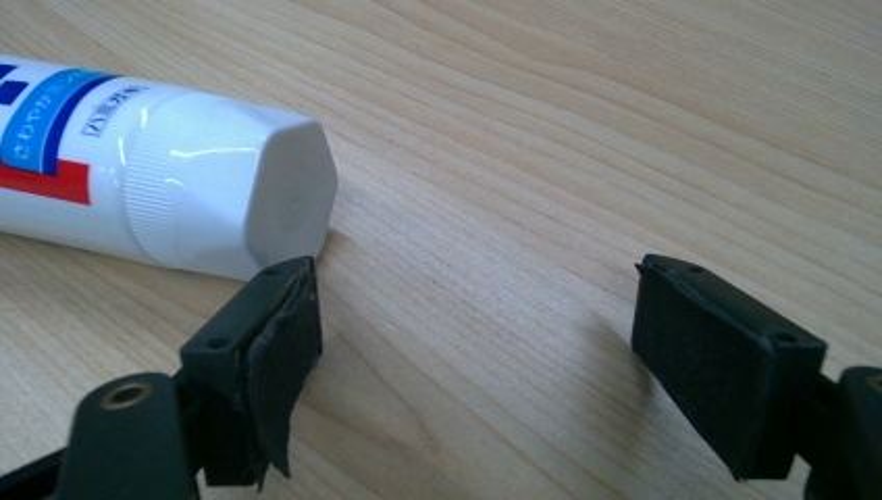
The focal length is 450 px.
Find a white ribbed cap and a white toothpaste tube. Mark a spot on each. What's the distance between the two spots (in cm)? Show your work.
White ribbed cap: pixel (231, 173), depth ≈ 8.1 cm
White toothpaste tube: pixel (167, 176), depth ≈ 8.2 cm
Offset across the image ≈ 1.2 cm
Depth offset = 8.2 - 8.1 = 0.1 cm
Distance = √(offset across the image² + depth offset²) = √(1.2² + 0.1²) = 1.2 cm
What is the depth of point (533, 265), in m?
0.117
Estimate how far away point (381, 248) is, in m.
0.118
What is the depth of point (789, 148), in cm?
13.9
